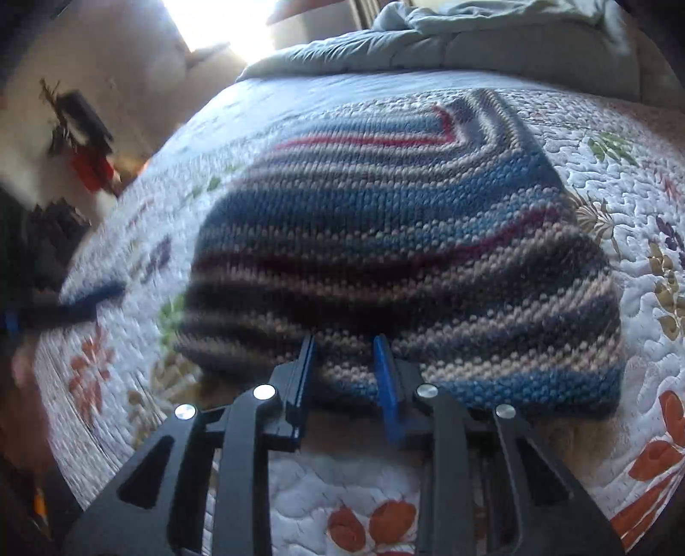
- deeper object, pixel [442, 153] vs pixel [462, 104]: pixel [462, 104]
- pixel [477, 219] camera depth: 115 mm
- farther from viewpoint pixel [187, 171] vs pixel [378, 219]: pixel [187, 171]
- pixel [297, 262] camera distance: 140 mm
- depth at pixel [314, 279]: 138 mm
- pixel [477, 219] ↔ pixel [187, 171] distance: 640 mm
